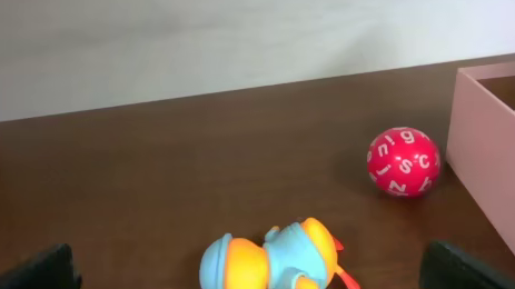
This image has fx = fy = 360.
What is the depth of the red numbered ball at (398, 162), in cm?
31.0
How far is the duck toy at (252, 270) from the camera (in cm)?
25.5
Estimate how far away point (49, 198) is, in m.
0.43
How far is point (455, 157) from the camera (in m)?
0.35
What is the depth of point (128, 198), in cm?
41.0
